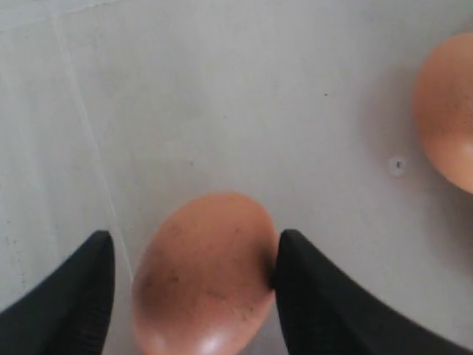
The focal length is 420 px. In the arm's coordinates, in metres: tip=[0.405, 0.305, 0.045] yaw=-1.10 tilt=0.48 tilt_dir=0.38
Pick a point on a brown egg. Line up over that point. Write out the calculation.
Brown egg: pixel (203, 297)
Going straight down, the gripper lands at: (197, 259)
Error right in the picture ≈ 0.001 m
Error up in the picture ≈ -0.009 m
Picture right, in the arm's axes = (cos(yaw), sin(yaw)) = (cos(-1.10), sin(-1.10)) = (0.454, -0.891)
Picture up, in the arm's axes = (-sin(yaw), cos(yaw)) = (0.891, 0.454)
Move = error right × picture right + error up × picture up = 0.001 × (0.454, -0.891) + (-0.009) × (0.891, 0.454) = (-0.008, -0.005) m
Goal = tip + move = (0.405, 0.305) + (-0.008, -0.005) = (0.397, 0.300) m
Length of the move = √((-0.008)² + (-0.005)²) = 0.009 m
Lined up already (within 0.02 m)? 0.009 < 0.02, so yes
